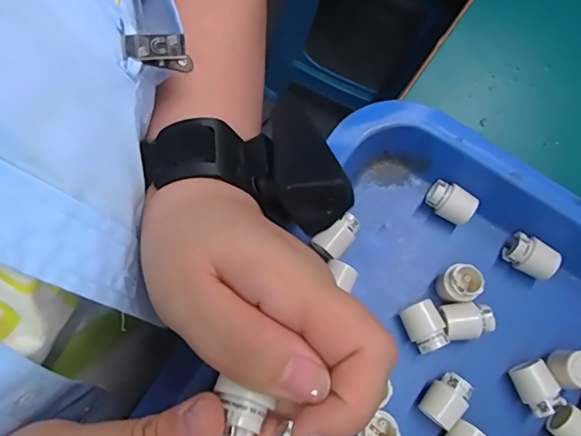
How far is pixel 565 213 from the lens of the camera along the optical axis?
0.940ft

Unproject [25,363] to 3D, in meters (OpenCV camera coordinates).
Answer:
(-0.098, 0.054, 0.181)

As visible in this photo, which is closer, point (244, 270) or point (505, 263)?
point (244, 270)

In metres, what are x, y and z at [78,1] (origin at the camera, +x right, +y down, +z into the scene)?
(-0.074, -0.076, 0.173)

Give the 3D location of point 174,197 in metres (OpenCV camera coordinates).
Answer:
(-0.048, -0.008, 0.204)

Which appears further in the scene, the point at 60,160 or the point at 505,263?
the point at 505,263

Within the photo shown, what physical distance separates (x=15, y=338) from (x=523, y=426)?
26.5 cm

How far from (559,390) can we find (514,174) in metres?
0.123

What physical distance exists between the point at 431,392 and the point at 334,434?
14.5 centimetres

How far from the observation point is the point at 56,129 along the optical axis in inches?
6.43

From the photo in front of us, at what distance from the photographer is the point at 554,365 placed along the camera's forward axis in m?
0.276

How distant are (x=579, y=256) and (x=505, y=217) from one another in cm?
4.9

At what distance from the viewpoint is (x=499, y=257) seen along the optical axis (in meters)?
0.310

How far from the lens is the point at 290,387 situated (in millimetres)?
152

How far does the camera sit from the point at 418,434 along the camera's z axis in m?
0.278

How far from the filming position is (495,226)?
315mm

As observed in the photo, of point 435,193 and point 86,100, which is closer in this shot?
point 86,100

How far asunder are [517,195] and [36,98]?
254mm

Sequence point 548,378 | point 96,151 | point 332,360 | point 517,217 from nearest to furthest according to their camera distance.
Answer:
point 332,360 < point 96,151 < point 548,378 < point 517,217

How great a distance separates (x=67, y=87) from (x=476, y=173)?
228 millimetres

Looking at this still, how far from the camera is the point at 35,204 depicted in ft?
0.534

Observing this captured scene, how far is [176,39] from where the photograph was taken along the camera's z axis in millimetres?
200

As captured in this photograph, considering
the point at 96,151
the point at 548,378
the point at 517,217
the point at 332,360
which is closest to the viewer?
the point at 332,360
